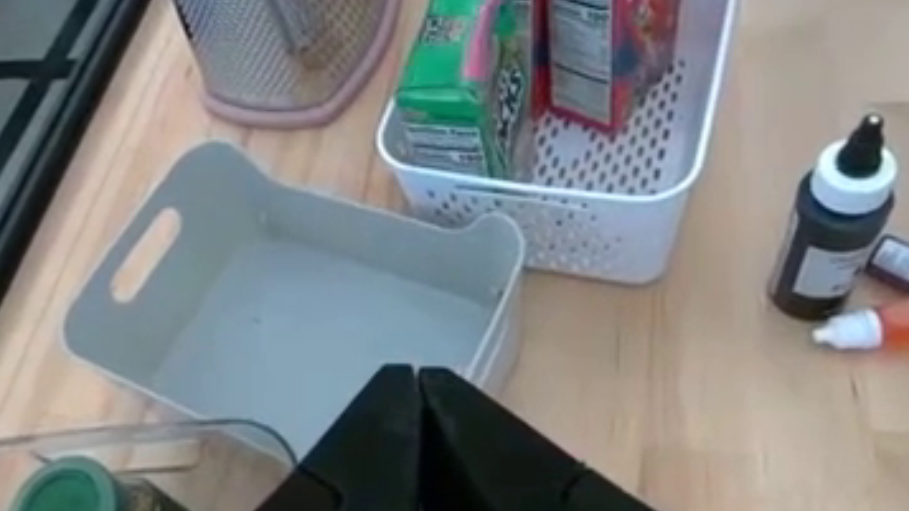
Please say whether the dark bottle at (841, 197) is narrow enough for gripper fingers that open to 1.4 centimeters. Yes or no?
no
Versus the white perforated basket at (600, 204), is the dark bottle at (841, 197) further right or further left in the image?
right
